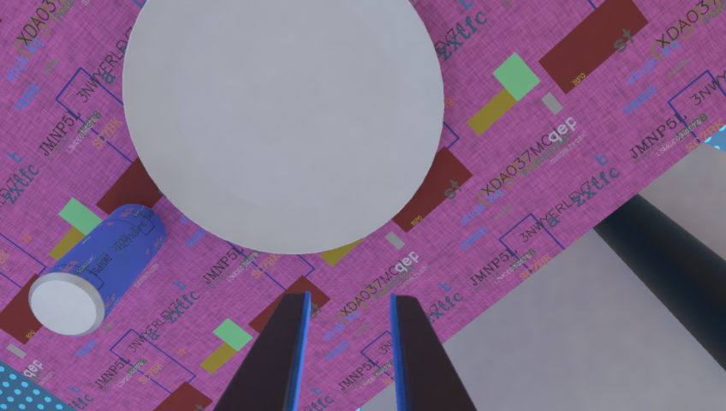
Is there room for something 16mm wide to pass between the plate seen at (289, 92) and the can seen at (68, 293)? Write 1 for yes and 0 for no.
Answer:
1
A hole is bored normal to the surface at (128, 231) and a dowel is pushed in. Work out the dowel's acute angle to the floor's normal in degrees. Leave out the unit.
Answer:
90
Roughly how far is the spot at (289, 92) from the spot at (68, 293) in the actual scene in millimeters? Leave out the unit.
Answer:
223
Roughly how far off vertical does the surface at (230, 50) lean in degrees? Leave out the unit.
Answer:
90
